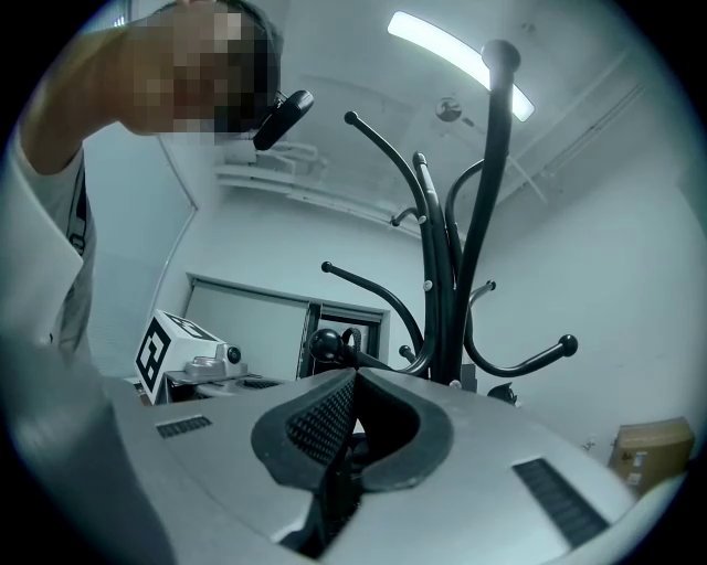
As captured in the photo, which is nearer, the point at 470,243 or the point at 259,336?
the point at 470,243

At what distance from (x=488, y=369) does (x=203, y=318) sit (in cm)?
212.7

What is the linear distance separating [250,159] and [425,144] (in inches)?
82.55

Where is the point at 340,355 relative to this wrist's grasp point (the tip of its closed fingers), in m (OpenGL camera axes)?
(-0.005, 0.000, -0.007)

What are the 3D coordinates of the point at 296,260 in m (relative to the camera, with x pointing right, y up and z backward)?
(-0.646, 0.221, -1.718)

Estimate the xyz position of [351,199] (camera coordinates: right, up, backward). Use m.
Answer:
(-0.058, 0.919, -1.745)

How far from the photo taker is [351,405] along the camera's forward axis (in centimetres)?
9.4

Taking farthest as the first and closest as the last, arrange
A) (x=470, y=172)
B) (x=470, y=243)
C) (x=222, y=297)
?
(x=222, y=297), (x=470, y=172), (x=470, y=243)

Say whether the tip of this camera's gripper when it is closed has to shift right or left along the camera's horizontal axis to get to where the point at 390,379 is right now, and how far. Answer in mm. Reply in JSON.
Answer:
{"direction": "right", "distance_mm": 27}

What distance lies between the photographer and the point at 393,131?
1539 millimetres

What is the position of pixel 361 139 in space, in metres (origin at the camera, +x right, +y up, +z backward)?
(0.057, 1.724, -1.664)

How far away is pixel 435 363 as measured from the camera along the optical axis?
142mm

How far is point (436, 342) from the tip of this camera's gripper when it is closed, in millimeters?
94

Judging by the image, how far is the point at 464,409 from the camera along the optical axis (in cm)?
5.0

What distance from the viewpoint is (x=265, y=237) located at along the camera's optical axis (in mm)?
1690

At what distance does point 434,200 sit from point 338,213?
6.586ft

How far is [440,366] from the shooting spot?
0.14 meters

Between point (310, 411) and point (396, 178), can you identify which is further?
point (396, 178)

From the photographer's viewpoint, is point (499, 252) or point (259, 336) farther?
point (499, 252)

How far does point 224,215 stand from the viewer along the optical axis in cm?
162.2

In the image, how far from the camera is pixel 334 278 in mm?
1780

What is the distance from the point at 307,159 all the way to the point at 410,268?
1.81 m

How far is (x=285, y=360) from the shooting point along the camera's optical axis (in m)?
1.50

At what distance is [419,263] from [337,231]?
1.17 meters

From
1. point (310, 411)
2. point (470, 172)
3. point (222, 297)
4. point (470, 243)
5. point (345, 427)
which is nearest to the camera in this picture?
point (310, 411)

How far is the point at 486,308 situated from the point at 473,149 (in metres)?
2.13

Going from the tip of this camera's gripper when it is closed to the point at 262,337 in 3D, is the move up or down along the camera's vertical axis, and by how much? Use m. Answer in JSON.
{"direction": "down", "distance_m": 0.502}
